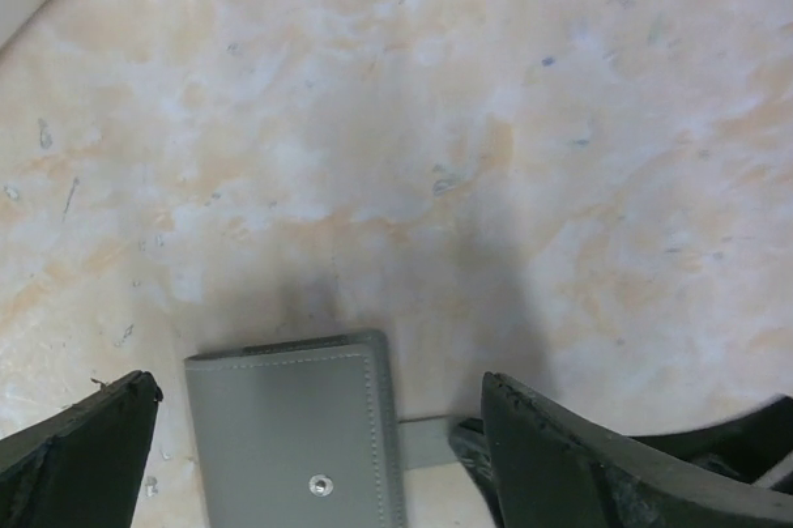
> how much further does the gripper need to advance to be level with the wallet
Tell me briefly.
Something like 1.9 cm.
